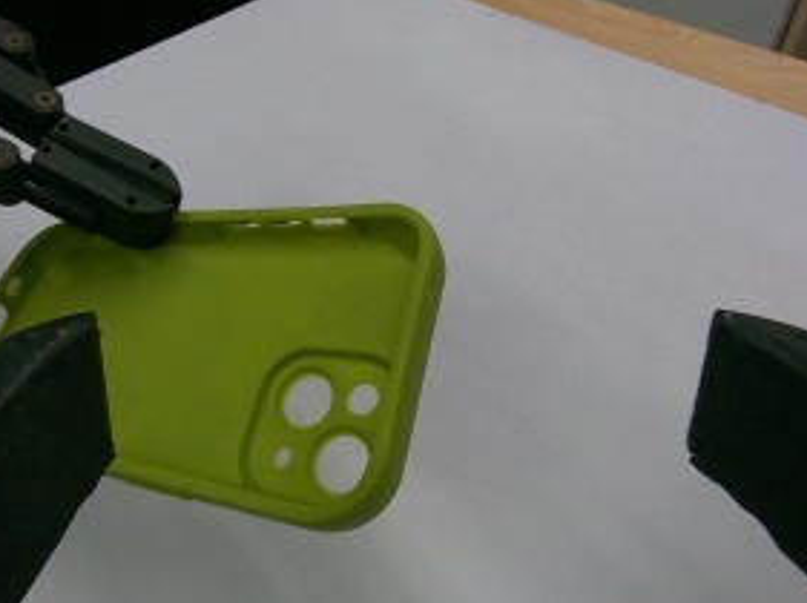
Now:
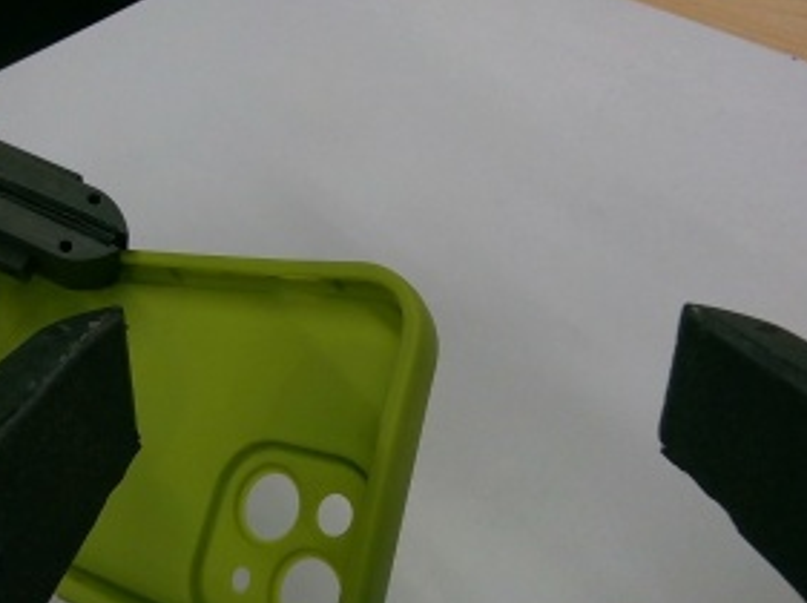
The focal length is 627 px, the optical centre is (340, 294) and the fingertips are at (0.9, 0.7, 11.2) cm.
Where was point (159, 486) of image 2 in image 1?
[210, 393]
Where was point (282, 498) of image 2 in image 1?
[317, 392]
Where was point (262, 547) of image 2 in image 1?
[301, 431]
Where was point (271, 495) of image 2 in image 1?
[307, 391]
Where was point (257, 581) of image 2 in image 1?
[297, 457]
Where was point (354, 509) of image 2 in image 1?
[379, 394]
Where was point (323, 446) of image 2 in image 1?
[353, 347]
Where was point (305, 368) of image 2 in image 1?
[336, 292]
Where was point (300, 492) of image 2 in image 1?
[332, 386]
